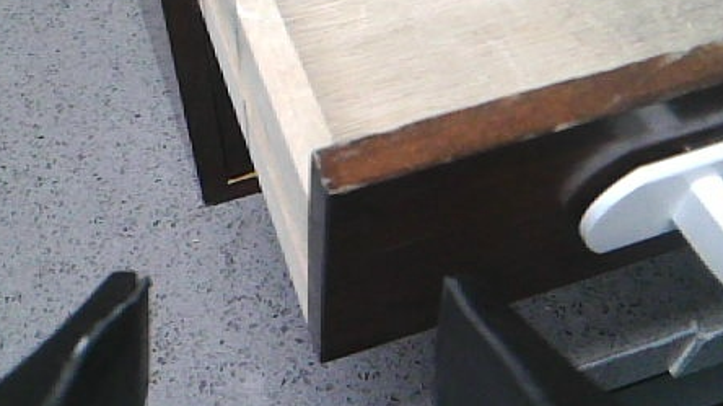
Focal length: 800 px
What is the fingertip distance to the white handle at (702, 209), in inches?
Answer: 3.7
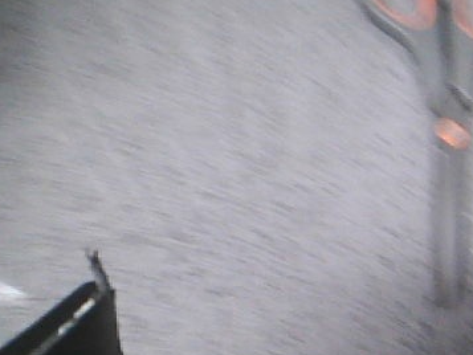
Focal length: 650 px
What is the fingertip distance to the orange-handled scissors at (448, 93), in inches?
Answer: 8.1
